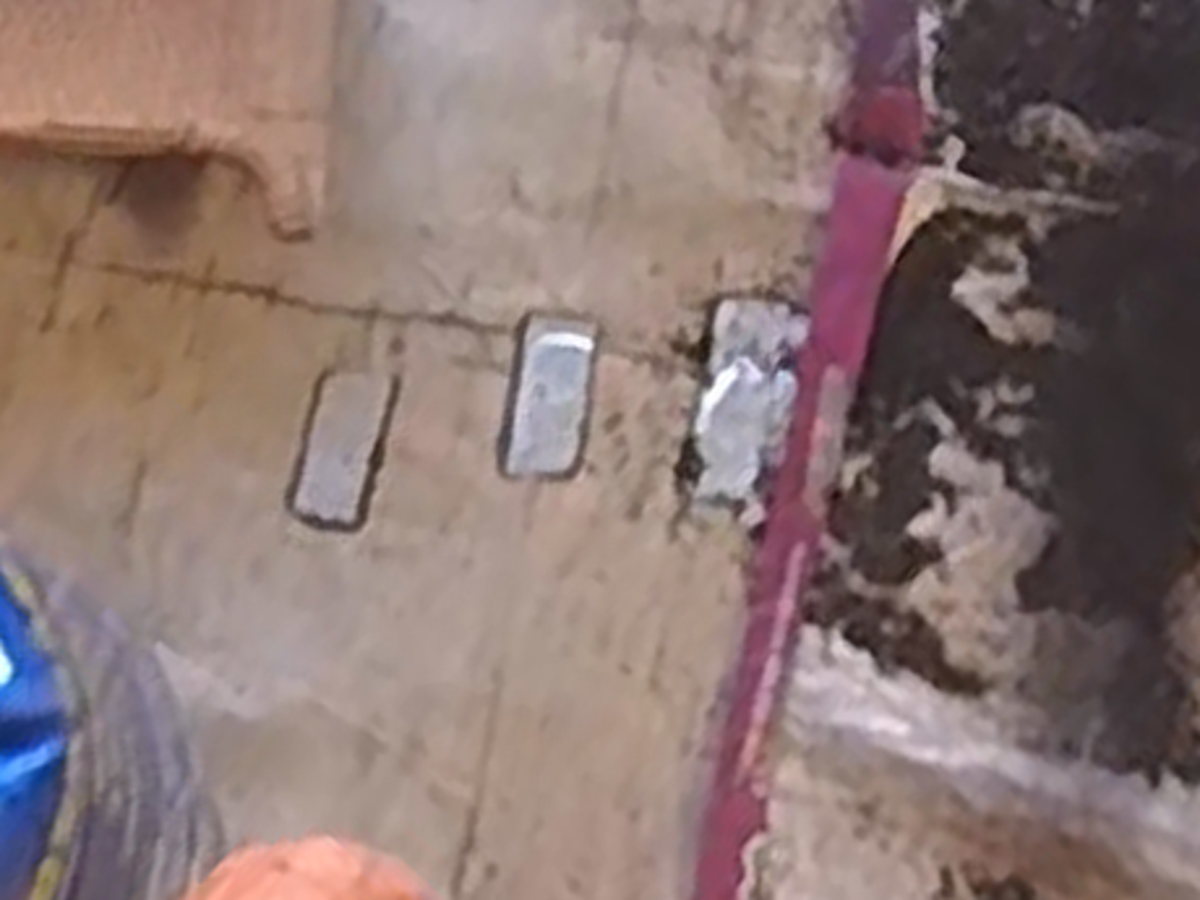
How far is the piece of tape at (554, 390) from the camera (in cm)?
140.6
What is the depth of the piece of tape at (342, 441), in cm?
139.9
